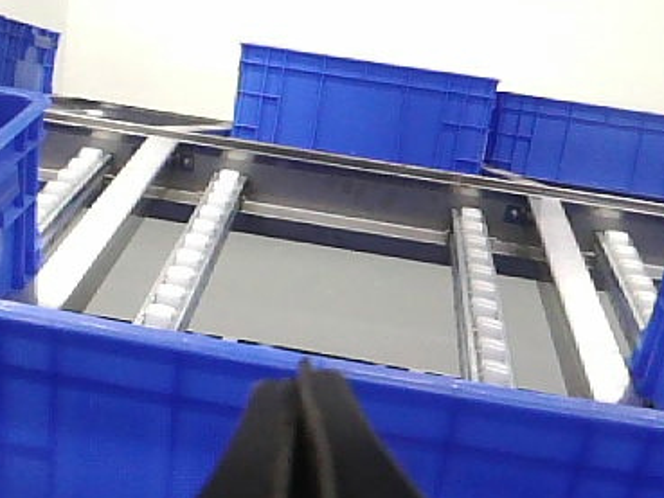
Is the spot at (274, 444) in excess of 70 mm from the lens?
Yes
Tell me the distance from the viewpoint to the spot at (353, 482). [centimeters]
8.7 cm
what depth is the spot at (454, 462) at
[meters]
0.462 m
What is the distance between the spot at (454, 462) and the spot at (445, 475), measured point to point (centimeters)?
0.9 cm
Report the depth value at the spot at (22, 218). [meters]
0.723 m
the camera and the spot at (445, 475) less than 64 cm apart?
Yes
